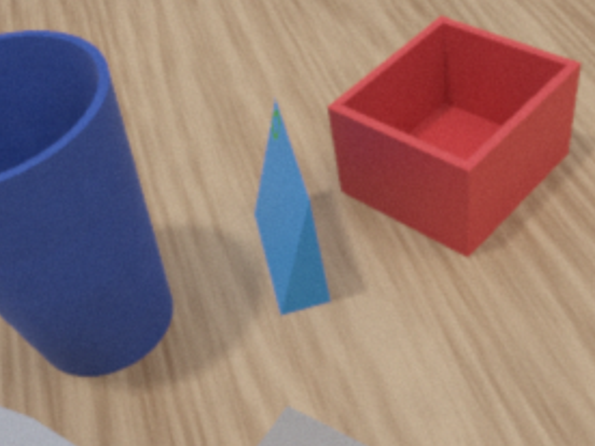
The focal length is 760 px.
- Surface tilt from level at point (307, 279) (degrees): 90
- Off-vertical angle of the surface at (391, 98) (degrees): 0
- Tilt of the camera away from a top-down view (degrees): 46
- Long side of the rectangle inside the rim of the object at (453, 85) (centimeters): 6.2
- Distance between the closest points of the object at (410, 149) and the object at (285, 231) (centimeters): 1.8
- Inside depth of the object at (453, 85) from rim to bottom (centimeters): 3.9
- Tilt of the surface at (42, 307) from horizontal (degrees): 83
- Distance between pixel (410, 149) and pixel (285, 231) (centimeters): 5.1
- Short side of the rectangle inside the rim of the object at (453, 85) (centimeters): 5.6
